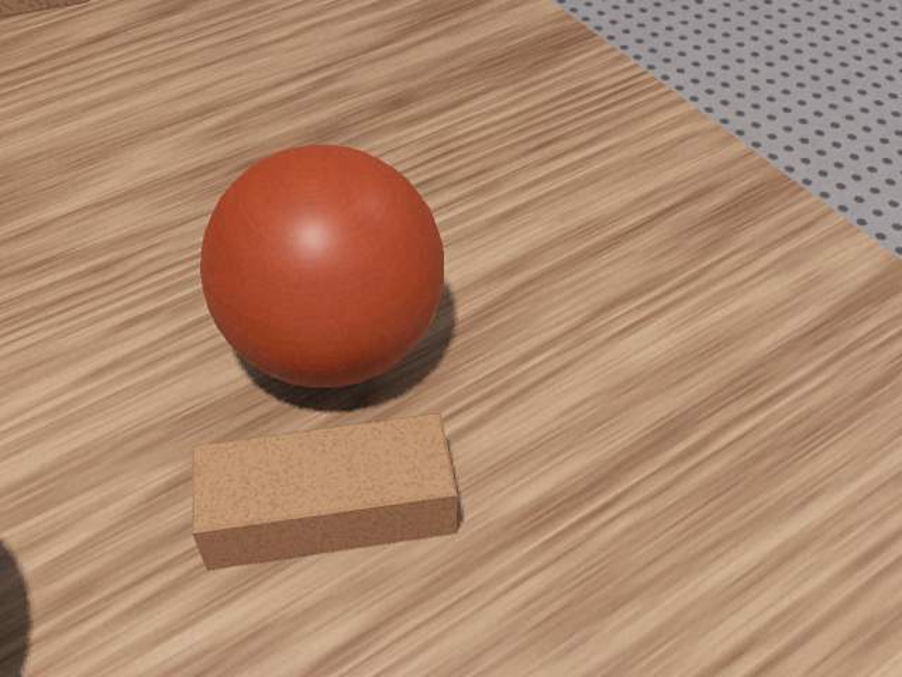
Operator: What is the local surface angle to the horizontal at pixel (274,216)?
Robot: ~23 degrees.
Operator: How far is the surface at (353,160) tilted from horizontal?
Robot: ~26 degrees.
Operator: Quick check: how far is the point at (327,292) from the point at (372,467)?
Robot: ~4.5 centimetres.
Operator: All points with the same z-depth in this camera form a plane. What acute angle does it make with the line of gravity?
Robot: ~50 degrees.
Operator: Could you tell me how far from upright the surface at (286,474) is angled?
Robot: ~90 degrees.
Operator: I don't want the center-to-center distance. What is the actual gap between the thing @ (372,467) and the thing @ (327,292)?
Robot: ~1.3 centimetres.
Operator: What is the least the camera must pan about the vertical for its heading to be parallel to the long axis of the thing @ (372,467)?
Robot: ~80 degrees.
